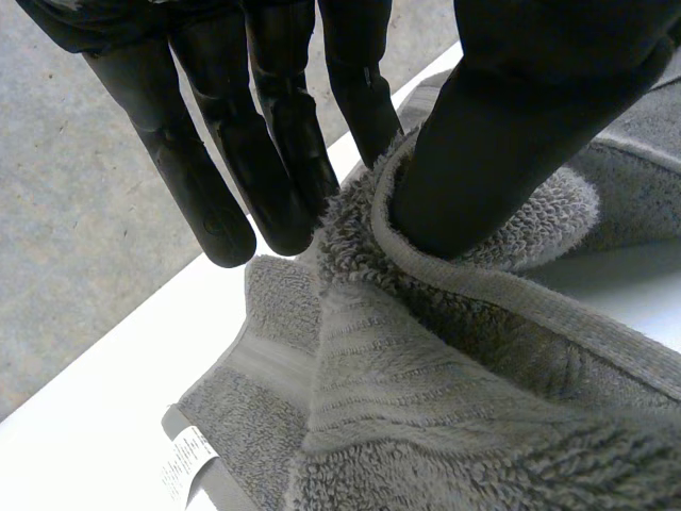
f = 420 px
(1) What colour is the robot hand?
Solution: Black
(2) What distance is the small white label seen at <187, 457> from the camera at? No need to be exact. Reply in plain English.
Solution: The depth is 27 cm.
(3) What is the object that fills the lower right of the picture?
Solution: It is a grey towel.
(4) How far from the camera would you say the point at <407, 40> is? No need to be exact. Reply in plain English.
Solution: Close to 82 cm.
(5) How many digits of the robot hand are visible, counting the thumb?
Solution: Five
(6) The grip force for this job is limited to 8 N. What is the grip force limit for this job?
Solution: The grip force limit is 8 N.
